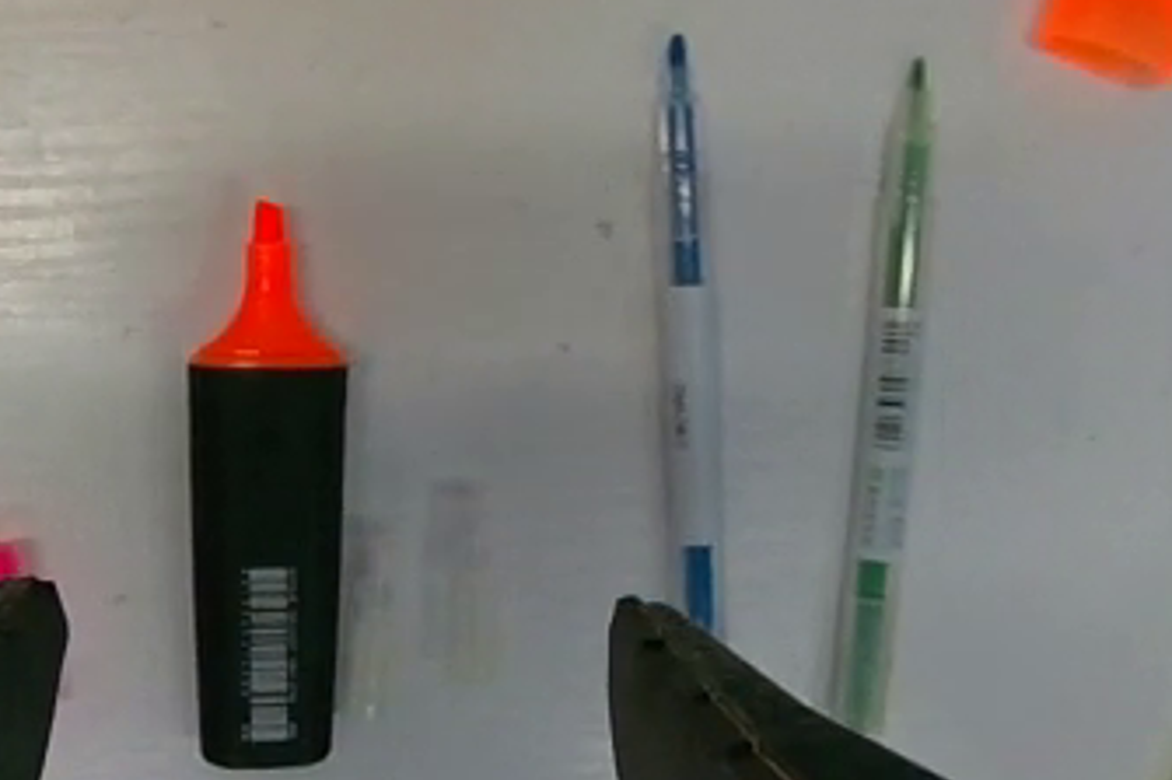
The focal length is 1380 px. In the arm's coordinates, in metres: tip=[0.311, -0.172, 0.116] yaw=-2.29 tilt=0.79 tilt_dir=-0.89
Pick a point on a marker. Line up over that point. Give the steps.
Marker: at (267, 383)
Where the gripper would land: (258, 507)
Gap right in the picture ≈ 0.001 m
Gap up in the picture ≈ 0.021 m
Picture right, in the arm's axes = (cos(yaw), sin(yaw)) = (cos(-2.29), sin(-2.29)) = (-0.659, -0.752)
Picture up, in the arm's axes = (-sin(yaw), cos(yaw)) = (0.752, -0.659)
Move = gap right × picture right + gap up × picture up = 0.001 × (-0.659, -0.752) + 0.021 × (0.752, -0.659) = (0.015, -0.015) m
New position = tip + move = (0.311, -0.172) + (0.015, -0.015) = (0.326, -0.187) m
Length of the move = √(0.015² + (-0.015)²) = 0.021 m
Lined up to begin with (within 0.02 m)? 0.021 ≥ 0.02, so no
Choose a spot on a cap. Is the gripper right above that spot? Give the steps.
Cap: at (1117, 19)
Where the gripper would land: (258, 507)
Gap right in the picture ≈ 0.160 m
Gap up in the picture ≈ 0.089 m
Picture right, in the arm's axes = (cos(yaw), sin(yaw)) = (cos(-2.29), sin(-2.29)) = (-0.659, -0.752)
Picture up, in the arm's axes = (-sin(yaw), cos(yaw)) = (0.752, -0.659)
Move = gap right × picture right + gap up × picture up = 0.160 × (-0.659, -0.752) + 0.089 × (0.752, -0.659) = (-0.039, -0.179) m
New position = tip + move = (0.311, -0.172) + (-0.039, -0.179) = (0.272, -0.351) m
Length of the move = √((-0.039)² + (-0.179)²) = 0.183 m
Lined up (within 0.02 m)? 0.183 ≥ 0.02, so no
